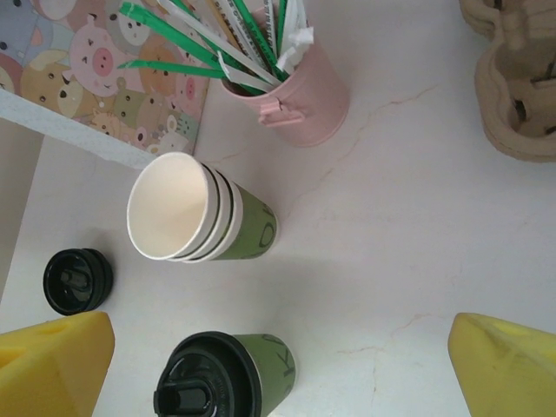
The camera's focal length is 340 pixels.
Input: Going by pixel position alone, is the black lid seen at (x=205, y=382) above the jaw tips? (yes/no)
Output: No.
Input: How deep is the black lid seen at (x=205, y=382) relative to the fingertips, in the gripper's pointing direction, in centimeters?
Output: 9.3 centimeters more.
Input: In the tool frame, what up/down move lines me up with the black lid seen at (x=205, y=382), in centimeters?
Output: You'd move 15.0 centimeters down.
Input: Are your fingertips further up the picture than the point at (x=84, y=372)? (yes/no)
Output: Yes.
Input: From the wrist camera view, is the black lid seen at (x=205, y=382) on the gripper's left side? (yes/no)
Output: yes
